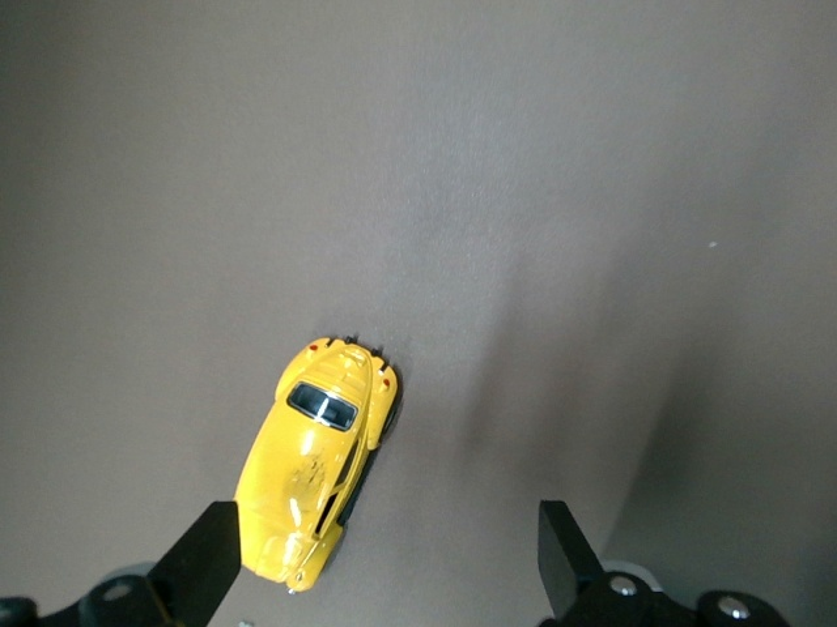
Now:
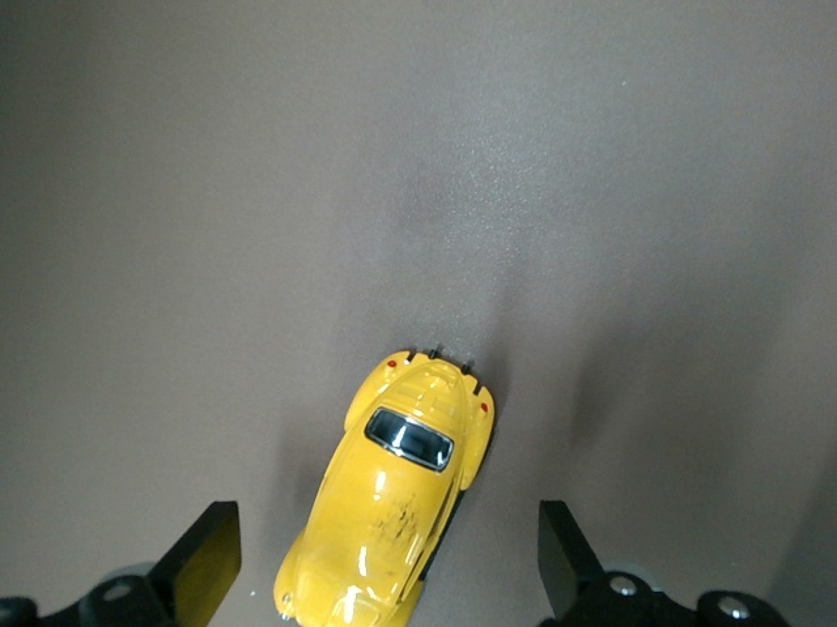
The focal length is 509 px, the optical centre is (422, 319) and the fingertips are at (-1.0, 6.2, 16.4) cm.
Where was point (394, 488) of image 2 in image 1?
[308, 444]
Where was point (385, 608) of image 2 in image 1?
[305, 543]
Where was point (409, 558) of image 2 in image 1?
[321, 500]
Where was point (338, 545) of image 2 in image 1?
[263, 489]
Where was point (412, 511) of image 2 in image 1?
[322, 462]
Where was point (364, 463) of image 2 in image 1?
[285, 425]
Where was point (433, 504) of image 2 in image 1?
[339, 457]
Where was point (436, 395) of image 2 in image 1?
[346, 372]
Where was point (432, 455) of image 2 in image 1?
[342, 419]
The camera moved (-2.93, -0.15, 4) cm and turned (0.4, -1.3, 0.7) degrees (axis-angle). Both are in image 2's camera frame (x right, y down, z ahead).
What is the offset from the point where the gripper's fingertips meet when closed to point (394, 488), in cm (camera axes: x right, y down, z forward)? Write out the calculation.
Match in image 1: (308, 444)
Lens distortion: small
With the camera's turn undone = (308, 444) rotated by (-0.4, 1.3, -0.7) degrees = (321, 448)
Disparity in x = 321 − 394 = -73 px
Pixels from centre = 321 − 422 = -101 px
Depth = (focal length × move right − pixels from centre × move ahead) ÷ disparity = (509 × (-2.93) − (-101) × 4) ÷ (-73) = (-1491.37 − (-404)) ÷ (-73) = -1087.37 ÷ (-73) = 14.9 cm
Right of the camera = (x − centre x) × depth ÷ focal length = (394 − 422) × 14.9 ÷ 509 = -0.8 cm
Down from the camera = (y − centre y) × depth ÷ focal length = (488 − 319) × 14.9 ÷ 509 = 4.9 cm
Offset = (right, down, depth) − fingertips = (-0.8, 4.9, 14.9) − (-1.0, 6.2, 16.4) = (0.2, -1.3, -1.5) cm
Is that point where the fingertips would close? maybe
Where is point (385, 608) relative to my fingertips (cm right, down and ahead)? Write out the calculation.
Match in image 1: (305, 543)
Lens distortion: small
With the camera's turn undone = (305, 543) rotated by (-0.4, 1.3, -0.7) degrees = (320, 547)
Disparity in x = 320 − 385 = -65 px
Pixels from centre = 320 − 422 = -102 px
Depth = (focal length × move right − pixels from centre × move ahead) ÷ disparity = (509 × (-2.93) − (-102) × 4) ÷ (-65) = (-1491.37 − (-408)) ÷ (-65) = -1083.37 ÷ (-65) = 16.7 cm
Right of the camera = (x − centre x) × depth ÷ focal length = (385 − 422) × 16.7 ÷ 509 = -1.2 cm
Down from the camera = (y − centre y) × depth ÷ focal length = (608 − 319) × 16.7 ÷ 509 = 9.5 cm
Offset = (right, down, depth) − fingertips = (-1.2, 9.5, 16.7) − (-1.0, 6.2, 16.4) = (-0.2, 3.3, 0.3) cm
Is that point where the fingertips would close? no
